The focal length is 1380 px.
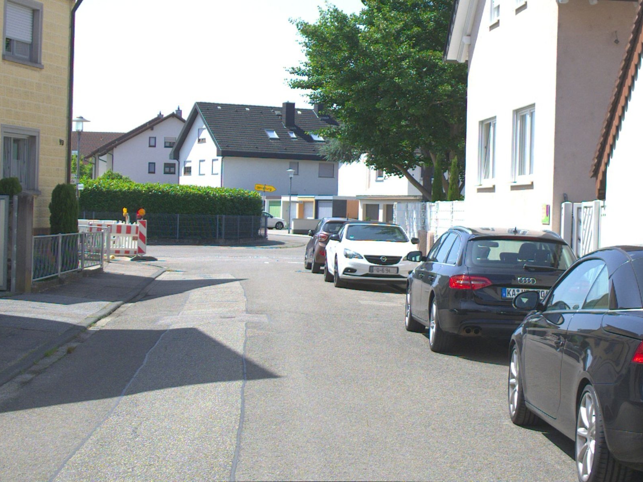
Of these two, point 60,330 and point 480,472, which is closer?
point 480,472

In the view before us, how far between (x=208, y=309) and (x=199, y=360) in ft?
26.4

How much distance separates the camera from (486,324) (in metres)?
14.7

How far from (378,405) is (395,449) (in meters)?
2.10

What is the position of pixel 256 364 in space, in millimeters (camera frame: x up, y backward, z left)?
(-1222, -13658, 646)

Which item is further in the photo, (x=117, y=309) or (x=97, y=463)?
(x=117, y=309)

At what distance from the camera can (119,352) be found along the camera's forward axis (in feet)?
51.1

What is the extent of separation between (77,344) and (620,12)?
1063 cm

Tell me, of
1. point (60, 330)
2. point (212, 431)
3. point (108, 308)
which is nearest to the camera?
point (212, 431)

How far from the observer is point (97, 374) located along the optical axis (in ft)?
44.1

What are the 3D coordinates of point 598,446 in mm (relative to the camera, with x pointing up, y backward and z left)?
(-1170, -7894, -1587)

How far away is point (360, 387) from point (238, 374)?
4.33 feet

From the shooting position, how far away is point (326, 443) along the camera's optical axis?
9.06 metres

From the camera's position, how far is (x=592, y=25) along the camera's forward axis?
71.6ft

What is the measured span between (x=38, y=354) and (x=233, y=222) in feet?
152

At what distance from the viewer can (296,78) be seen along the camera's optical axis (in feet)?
138

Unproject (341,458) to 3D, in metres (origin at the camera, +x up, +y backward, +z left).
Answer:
(-1.35, -8.61, -0.13)

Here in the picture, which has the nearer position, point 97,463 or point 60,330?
point 97,463

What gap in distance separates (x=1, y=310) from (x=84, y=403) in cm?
903

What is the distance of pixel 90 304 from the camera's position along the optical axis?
22015 millimetres

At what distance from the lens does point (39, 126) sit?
101ft

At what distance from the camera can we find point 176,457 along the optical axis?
28.1ft

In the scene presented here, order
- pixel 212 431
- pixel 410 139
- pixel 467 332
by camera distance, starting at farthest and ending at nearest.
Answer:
pixel 410 139, pixel 467 332, pixel 212 431
